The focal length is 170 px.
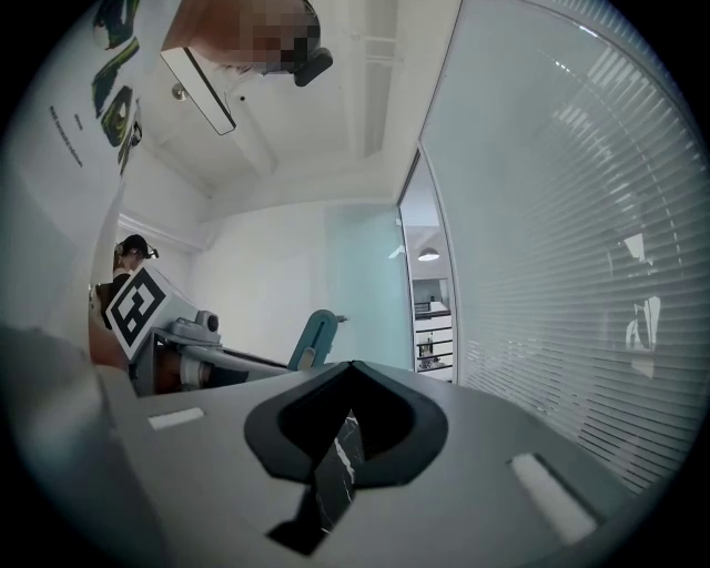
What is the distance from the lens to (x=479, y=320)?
2.292ft

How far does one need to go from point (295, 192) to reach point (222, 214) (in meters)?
1.334

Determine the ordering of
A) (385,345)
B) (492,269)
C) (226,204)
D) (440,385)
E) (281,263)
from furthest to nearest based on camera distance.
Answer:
(226,204) → (281,263) → (385,345) → (492,269) → (440,385)

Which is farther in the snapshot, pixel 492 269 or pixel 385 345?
pixel 385 345

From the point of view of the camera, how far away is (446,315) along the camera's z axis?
91.58 inches

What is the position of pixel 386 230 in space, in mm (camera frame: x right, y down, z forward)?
(376, -620, 2085)

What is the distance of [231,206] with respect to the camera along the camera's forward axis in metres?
2.243

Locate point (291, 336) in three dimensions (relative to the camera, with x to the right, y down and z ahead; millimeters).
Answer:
(-800, 708, 1872)

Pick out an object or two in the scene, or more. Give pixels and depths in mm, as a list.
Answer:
- knife [314,336]: 142 mm

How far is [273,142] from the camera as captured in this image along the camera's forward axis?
1987 mm

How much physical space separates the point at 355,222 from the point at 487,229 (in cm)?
168.0

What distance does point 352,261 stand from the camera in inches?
79.18

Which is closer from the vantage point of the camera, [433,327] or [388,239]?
[388,239]

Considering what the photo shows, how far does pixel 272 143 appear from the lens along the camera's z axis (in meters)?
2.005

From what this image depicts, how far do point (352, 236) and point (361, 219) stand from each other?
28.0 cm

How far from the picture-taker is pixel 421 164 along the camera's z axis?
4.418 ft

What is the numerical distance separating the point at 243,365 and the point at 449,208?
114.9 centimetres

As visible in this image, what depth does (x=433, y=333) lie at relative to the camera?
2.357 m
